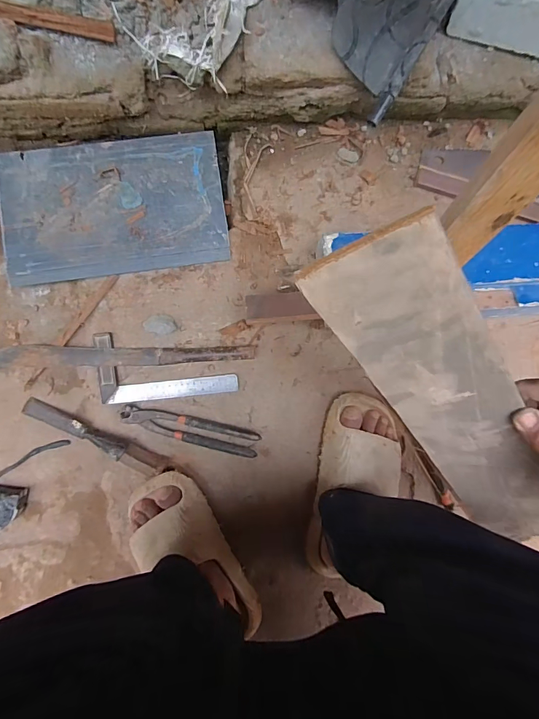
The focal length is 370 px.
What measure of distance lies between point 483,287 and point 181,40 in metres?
0.54

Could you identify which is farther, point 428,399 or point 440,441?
point 440,441

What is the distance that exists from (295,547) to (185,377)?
0.33 m

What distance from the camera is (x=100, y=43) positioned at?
44.5 cm

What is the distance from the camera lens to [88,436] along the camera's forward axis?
60.4cm

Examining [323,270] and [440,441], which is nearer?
[323,270]

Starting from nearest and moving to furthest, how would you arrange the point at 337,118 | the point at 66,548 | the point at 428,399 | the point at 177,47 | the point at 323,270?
the point at 323,270
the point at 428,399
the point at 177,47
the point at 337,118
the point at 66,548

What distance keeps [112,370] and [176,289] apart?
0.541ft

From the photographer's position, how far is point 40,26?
42.4 cm

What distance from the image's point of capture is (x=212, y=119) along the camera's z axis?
0.56 meters

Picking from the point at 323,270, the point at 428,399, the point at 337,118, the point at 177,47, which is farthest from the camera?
the point at 337,118

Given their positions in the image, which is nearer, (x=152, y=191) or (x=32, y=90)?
(x=32, y=90)

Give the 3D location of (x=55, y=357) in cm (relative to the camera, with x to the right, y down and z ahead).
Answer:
(-34.3, -0.5, 60.2)

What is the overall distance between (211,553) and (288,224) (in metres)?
0.52

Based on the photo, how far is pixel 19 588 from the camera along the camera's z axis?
2.064 feet

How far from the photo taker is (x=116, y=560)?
0.65m

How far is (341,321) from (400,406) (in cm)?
11.0

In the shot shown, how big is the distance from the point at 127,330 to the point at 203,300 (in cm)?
13.1

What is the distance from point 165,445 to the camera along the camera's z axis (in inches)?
24.14

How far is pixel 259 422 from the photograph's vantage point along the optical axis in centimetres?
62.4

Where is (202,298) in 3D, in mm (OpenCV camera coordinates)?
(-109, -101, 599)

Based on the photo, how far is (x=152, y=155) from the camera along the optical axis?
1.895 ft

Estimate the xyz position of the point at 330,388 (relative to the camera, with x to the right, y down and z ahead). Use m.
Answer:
(0.101, 0.046, 0.631)
